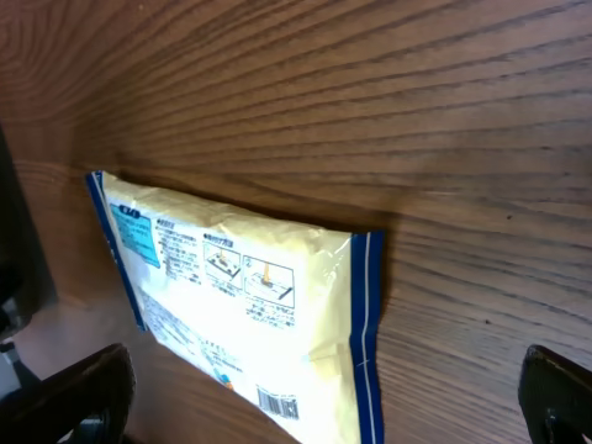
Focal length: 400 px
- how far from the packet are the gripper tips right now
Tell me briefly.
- Measured from the fingertips, the packet is 110 mm away.
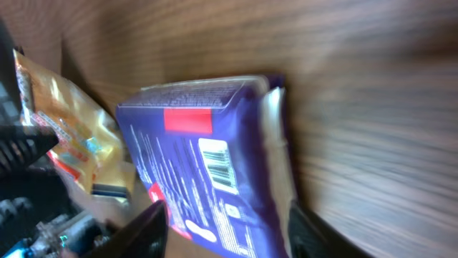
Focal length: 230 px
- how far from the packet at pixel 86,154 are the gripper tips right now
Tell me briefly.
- Measured from the fingertips, the packet at pixel 86,154 is 264 mm away.
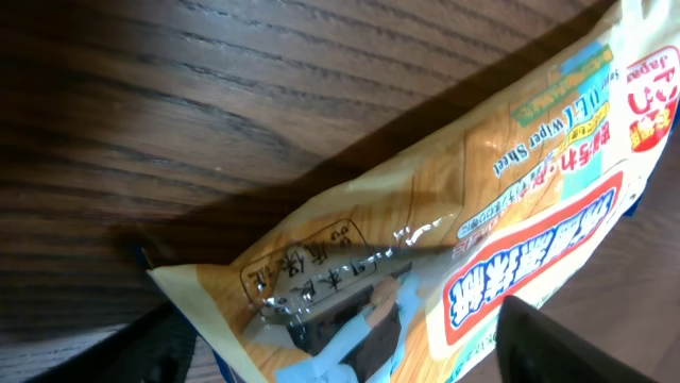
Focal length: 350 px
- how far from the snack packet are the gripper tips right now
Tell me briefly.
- Measured from the fingertips, the snack packet is 16 mm away.
